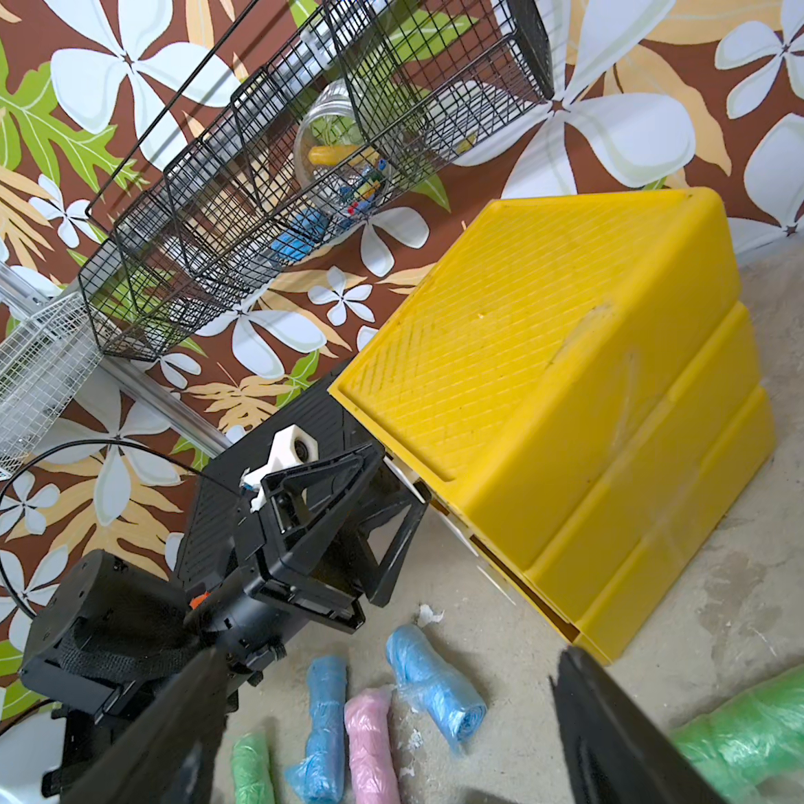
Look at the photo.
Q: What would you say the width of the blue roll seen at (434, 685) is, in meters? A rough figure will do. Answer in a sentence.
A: Width-wise, the blue roll seen at (434, 685) comes in at 0.05 meters.
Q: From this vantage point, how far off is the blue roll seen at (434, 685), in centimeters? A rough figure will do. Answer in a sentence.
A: The distance from the camera to the blue roll seen at (434, 685) is 38 centimeters.
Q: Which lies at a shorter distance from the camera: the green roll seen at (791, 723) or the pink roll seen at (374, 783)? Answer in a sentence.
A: When the green roll seen at (791, 723) and the pink roll seen at (374, 783) are compared by distance to the camera, the closer is the green roll.
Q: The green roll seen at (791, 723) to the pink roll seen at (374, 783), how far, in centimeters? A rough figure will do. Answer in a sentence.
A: The distance from the green roll seen at (791, 723) to the pink roll seen at (374, 783) is 28 centimeters.
